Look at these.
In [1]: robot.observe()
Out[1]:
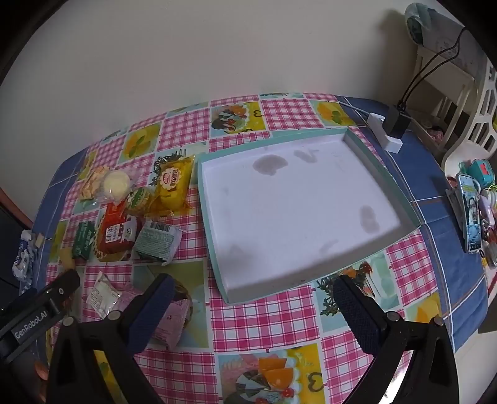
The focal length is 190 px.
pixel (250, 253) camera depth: 23.8cm.
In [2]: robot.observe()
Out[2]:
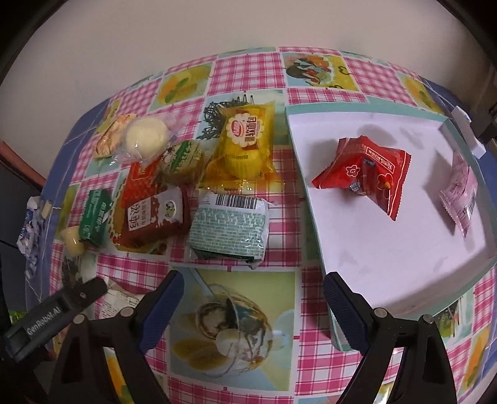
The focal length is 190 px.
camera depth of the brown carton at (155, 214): 16.4cm.
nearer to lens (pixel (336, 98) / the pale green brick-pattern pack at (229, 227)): The pale green brick-pattern pack at (229, 227).
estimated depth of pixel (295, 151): 15.5cm.
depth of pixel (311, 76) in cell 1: 39.2cm.
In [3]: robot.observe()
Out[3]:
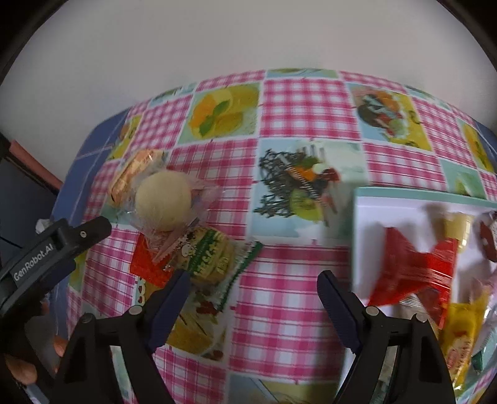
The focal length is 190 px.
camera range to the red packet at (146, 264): 17.5cm.
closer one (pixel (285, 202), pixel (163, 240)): Pixel (163, 240).
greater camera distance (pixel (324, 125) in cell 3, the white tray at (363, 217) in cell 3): Pixel (324, 125) in cell 3.
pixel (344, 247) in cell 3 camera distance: 15.2cm.
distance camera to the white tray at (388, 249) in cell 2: 14.1cm.
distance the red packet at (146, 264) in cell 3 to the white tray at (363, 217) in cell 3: 21.9cm.
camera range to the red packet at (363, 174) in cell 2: 13.2cm.
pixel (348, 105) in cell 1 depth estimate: 41.0cm.
